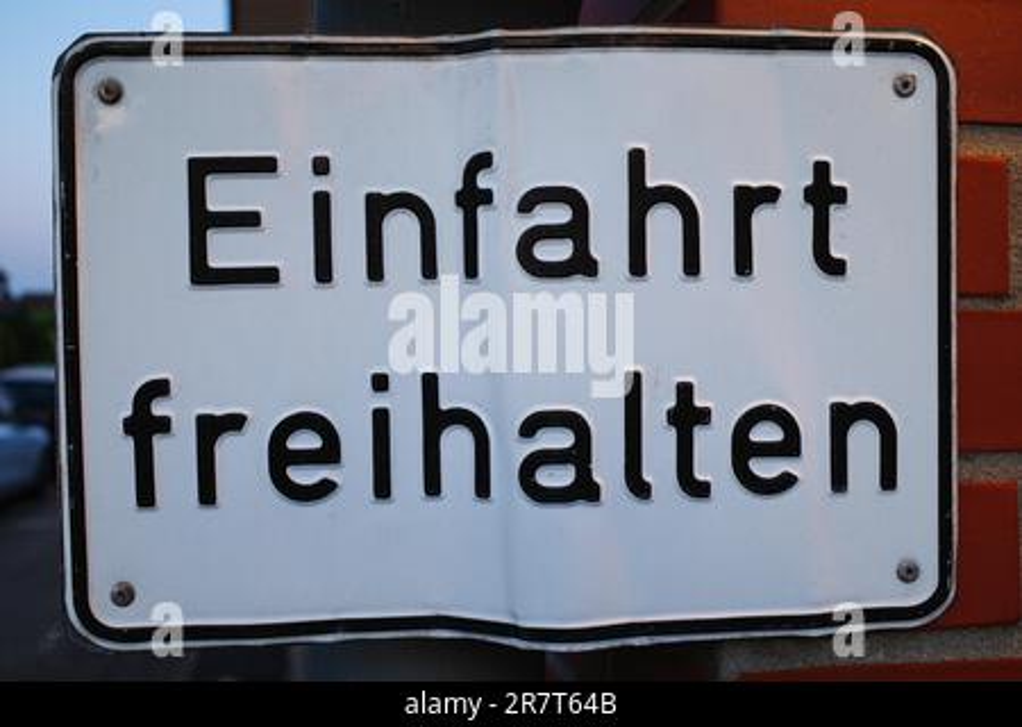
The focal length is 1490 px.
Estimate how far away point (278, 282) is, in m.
0.628
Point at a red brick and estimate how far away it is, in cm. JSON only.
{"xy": [986, 557], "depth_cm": 73.8}
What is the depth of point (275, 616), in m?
0.633
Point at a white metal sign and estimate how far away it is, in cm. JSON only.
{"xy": [505, 337], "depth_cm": 62.7}
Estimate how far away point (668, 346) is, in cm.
63.8
